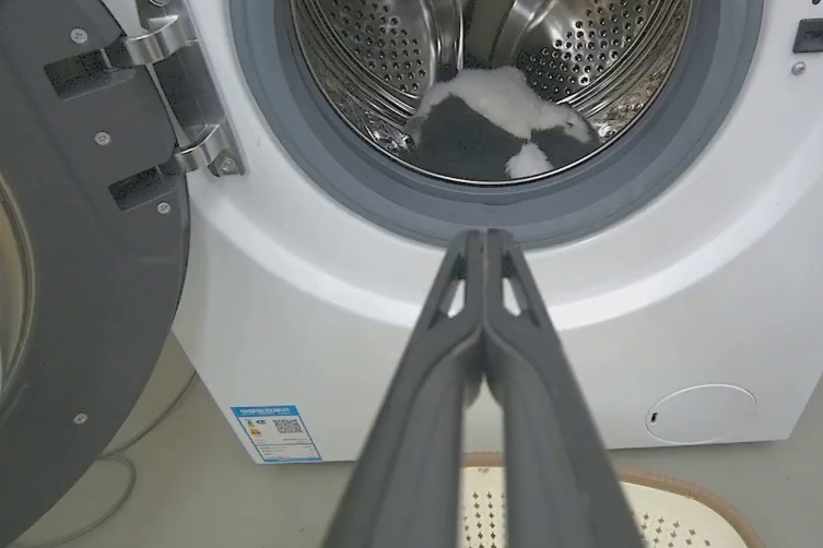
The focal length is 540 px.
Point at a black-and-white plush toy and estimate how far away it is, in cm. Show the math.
Location: (492, 133)
Edge pixels: (408, 129), (583, 119)
Span in pixels = √((583 − 408)² + (129 − 119)²) = 175 px
Real span ≈ 20.2 cm
Depth = focal length × real span ÷ span in pixels = 540 × 20.2 ÷ 175 = 62.3 cm
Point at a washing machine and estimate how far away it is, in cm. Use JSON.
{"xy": [137, 24], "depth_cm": 33.5}
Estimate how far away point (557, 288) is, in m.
0.473
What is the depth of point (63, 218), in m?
0.305
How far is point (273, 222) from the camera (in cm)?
43.4
